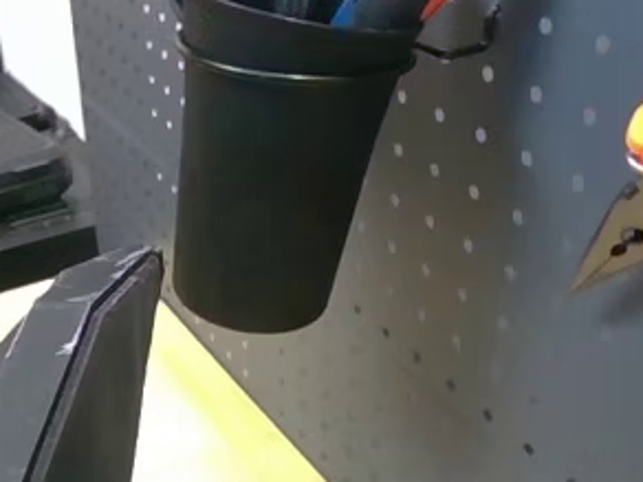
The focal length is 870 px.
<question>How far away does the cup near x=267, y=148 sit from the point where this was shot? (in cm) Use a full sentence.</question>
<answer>The depth of the cup near x=267, y=148 is 29.1 centimeters.</answer>
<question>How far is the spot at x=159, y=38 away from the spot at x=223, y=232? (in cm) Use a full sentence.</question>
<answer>Between the spot at x=159, y=38 and the spot at x=223, y=232, the distance is 29.7 centimeters.</answer>
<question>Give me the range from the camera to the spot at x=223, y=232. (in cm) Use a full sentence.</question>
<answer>In camera coordinates, the spot at x=223, y=232 has a depth of 31.2 centimeters.</answer>
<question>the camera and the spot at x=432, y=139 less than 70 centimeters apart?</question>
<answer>Yes</answer>
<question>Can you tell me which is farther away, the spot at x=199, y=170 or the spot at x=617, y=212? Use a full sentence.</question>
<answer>Out of the spot at x=199, y=170 and the spot at x=617, y=212, the one further from the camera is the spot at x=199, y=170.</answer>
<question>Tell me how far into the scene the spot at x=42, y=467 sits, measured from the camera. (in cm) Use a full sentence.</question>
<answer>Seen from the camera, the spot at x=42, y=467 lies at a depth of 8.3 centimeters.</answer>
